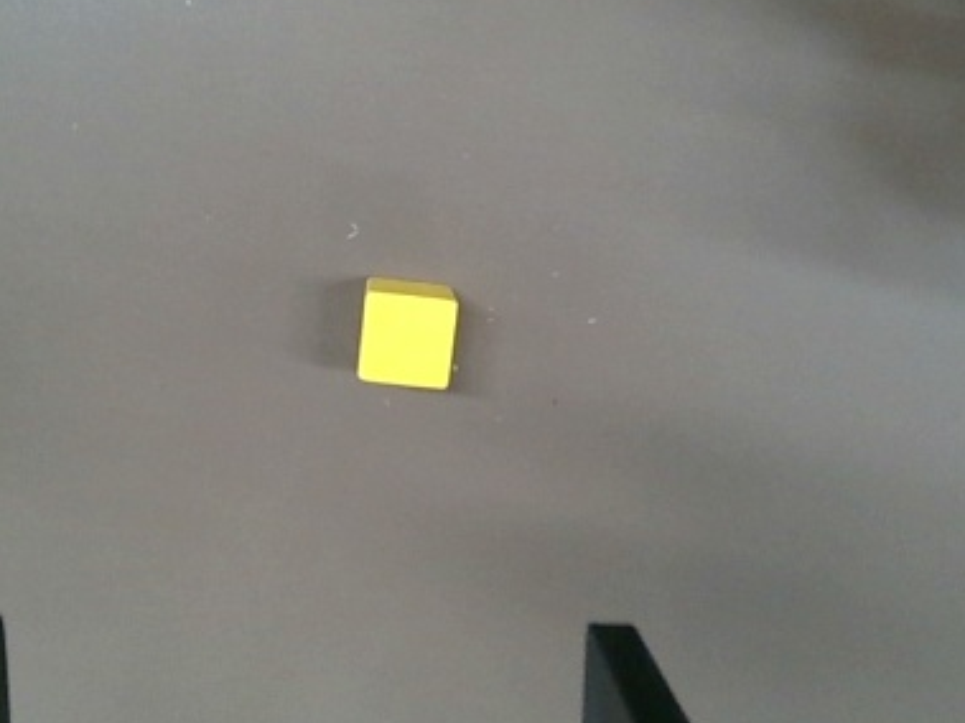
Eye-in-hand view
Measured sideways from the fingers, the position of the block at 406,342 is 3.3 centimetres right.
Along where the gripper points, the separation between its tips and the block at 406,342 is 37.0 centimetres.
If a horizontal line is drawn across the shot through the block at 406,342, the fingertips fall below it.
